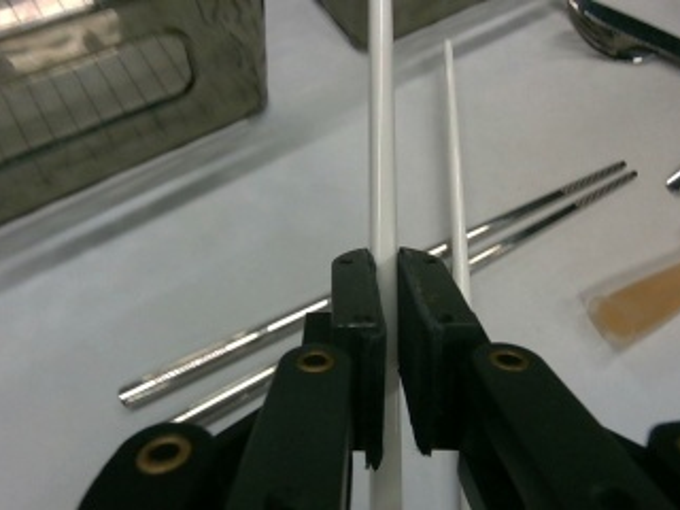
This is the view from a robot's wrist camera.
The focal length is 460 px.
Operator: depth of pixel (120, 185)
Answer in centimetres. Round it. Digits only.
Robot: 19
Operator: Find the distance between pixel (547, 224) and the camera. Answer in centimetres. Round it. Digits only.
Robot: 21
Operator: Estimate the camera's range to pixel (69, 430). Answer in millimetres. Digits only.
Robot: 157
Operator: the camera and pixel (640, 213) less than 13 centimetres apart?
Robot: No.
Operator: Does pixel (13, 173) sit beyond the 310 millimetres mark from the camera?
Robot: No.
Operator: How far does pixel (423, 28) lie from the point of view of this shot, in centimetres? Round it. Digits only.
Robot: 24
